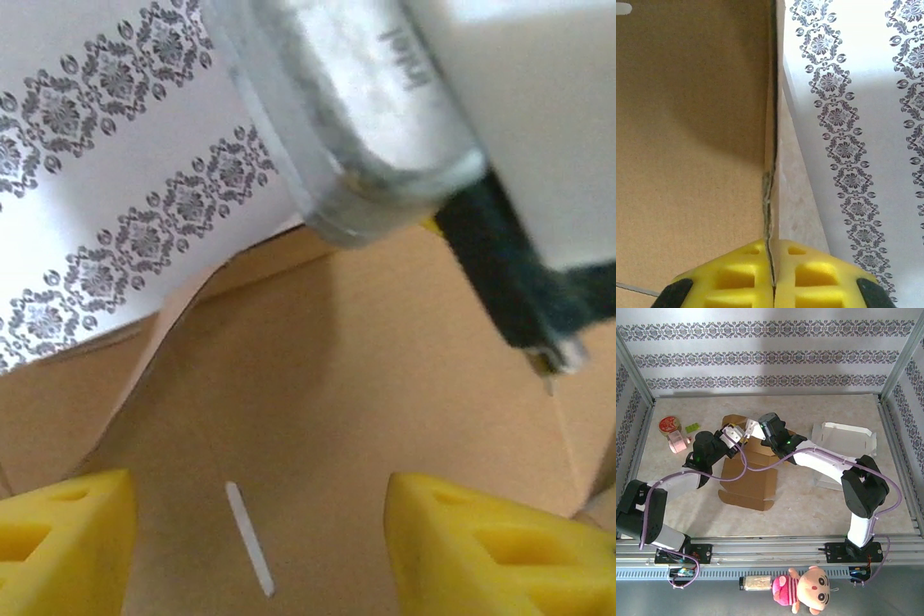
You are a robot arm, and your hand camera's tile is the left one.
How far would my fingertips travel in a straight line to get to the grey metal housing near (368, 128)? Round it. Close to 0.07 metres.
